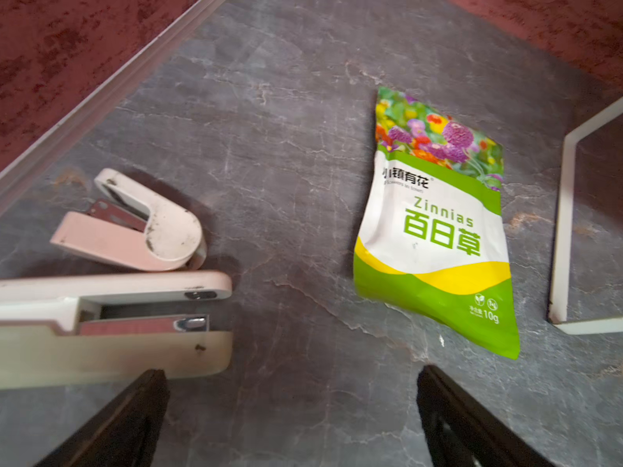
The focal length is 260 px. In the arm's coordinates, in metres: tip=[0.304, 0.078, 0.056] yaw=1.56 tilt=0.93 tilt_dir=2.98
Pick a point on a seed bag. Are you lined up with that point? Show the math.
Seed bag: at (430, 250)
Going straight down, the gripper lands at: (273, 375)
Error right in the picture ≈ 0.101 m
Error up in the picture ≈ 0.069 m
Picture right, in the arm's axes = (cos(yaw), sin(yaw)) = (cos(1.56), sin(1.56)) = (0.011, 1.000)
Picture up, in the arm's axes = (-sin(yaw), cos(yaw)) = (-1.000, 0.011)
Move = error right × picture right + error up × picture up = 0.101 × (0.011, 1.000) + 0.069 × (-1.000, 0.011) = (-0.068, 0.102) m
New position = tip + move = (0.304, 0.078) + (-0.068, 0.102) = (0.236, 0.180) m
Length of the move = √((-0.068)² + 0.102²) = 0.123 m
Lined up (within 0.02 m)? 0.123 ≥ 0.02, so no
